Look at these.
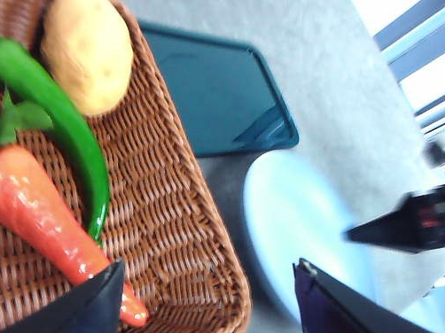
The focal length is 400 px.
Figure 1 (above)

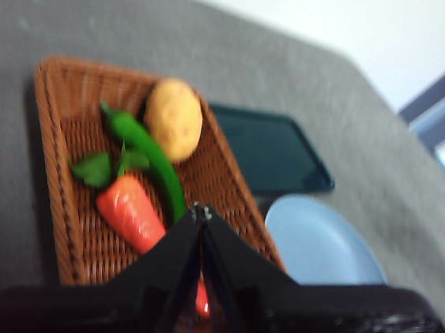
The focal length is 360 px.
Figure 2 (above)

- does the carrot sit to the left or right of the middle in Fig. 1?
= left
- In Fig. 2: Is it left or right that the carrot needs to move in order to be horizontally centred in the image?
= right
